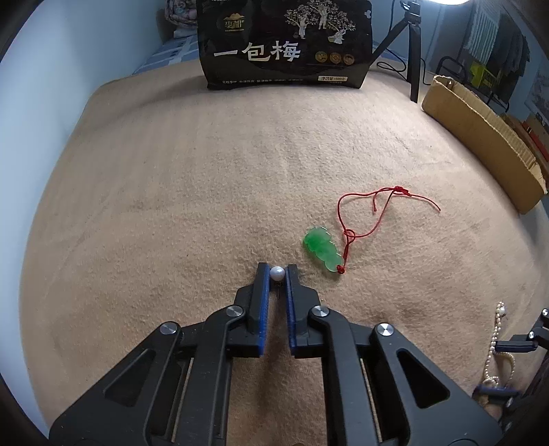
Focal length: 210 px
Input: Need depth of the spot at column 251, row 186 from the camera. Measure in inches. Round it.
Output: 6 inches
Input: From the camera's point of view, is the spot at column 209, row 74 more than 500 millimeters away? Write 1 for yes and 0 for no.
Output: 0
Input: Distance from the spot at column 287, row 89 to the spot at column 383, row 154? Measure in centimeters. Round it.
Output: 15 centimeters
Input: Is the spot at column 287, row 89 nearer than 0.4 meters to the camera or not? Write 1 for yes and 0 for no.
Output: 1
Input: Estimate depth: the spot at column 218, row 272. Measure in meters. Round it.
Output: 0.12 meters
